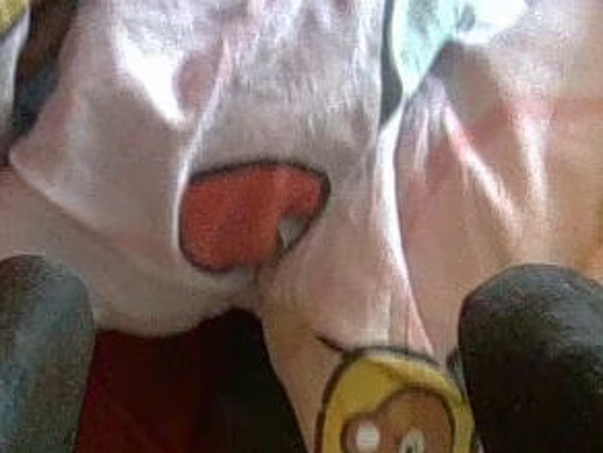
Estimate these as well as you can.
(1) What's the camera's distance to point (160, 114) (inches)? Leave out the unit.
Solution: 10.4
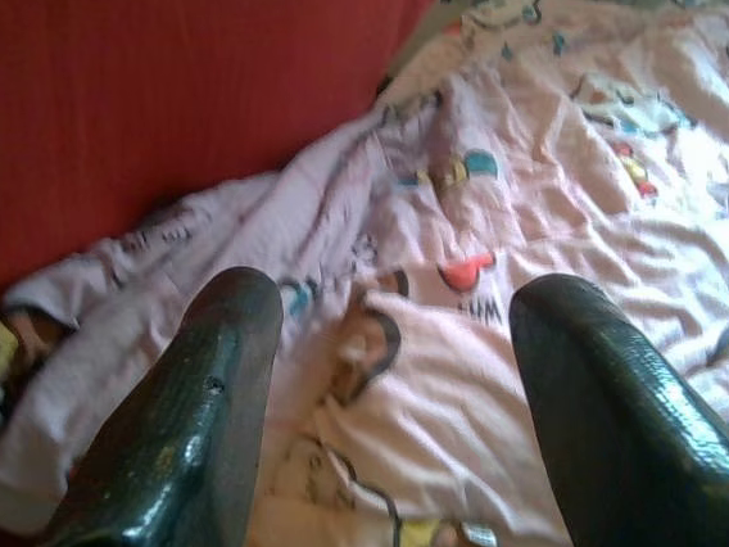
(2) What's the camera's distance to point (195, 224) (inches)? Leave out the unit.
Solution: 18.5
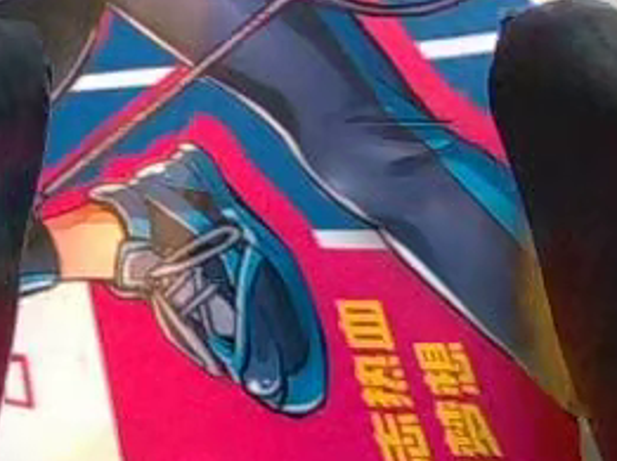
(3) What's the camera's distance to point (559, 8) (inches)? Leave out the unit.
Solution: 3.9
